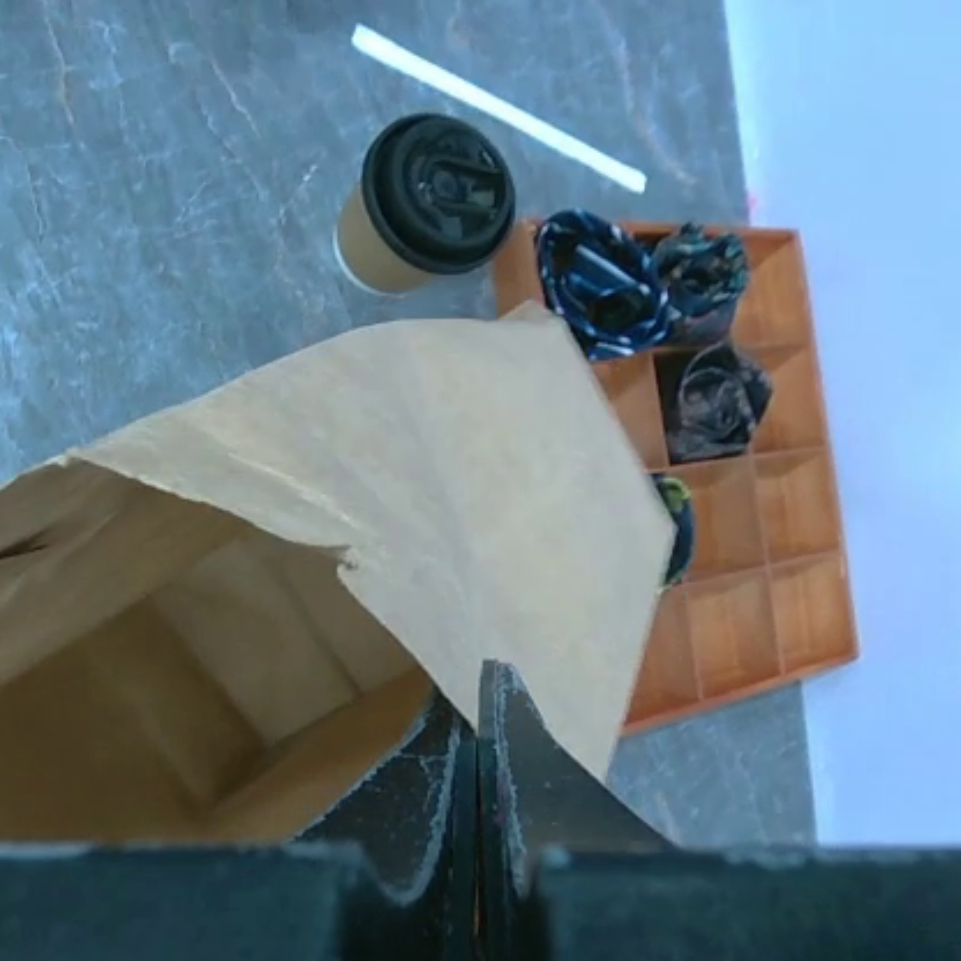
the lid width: 8.3 cm
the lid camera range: 48.7 cm
